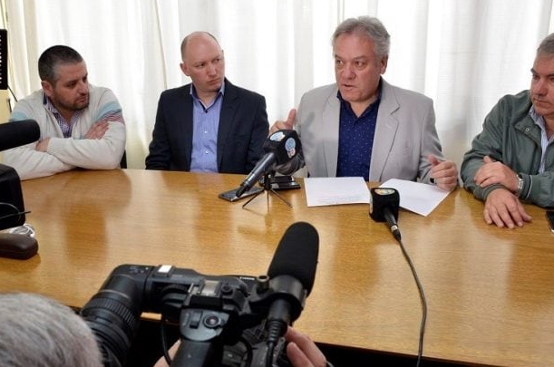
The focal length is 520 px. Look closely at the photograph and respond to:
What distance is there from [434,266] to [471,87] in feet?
5.57

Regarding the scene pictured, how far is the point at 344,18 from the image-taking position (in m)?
2.82

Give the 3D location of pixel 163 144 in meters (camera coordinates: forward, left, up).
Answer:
(2.65, 0.58, 0.20)

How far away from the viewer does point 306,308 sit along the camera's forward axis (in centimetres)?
117

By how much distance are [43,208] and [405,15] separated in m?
2.02

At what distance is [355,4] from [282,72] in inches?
21.3

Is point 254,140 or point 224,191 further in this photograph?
point 254,140

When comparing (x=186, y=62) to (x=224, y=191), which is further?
(x=186, y=62)

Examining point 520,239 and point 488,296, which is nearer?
point 488,296

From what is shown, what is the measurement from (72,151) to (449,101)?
1921mm

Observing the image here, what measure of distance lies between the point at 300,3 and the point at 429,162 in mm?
1222

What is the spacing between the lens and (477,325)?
3.61 feet

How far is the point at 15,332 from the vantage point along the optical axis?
1.28 feet

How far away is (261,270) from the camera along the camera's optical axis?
1.35 m

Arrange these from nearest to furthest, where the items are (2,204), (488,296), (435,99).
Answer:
(2,204)
(488,296)
(435,99)

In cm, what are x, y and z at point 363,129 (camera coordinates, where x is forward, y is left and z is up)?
(232, -38, 24)

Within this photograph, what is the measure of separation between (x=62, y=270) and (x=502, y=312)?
110cm

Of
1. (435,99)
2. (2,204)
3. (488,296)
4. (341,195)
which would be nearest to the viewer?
(2,204)

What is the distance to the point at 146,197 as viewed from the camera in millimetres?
1913

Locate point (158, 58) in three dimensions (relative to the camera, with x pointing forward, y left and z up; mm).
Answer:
(3174, 733, 771)

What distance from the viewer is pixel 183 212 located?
69.2 inches

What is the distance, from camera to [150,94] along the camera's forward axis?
3.24 metres

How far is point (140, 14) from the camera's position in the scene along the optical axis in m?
3.15
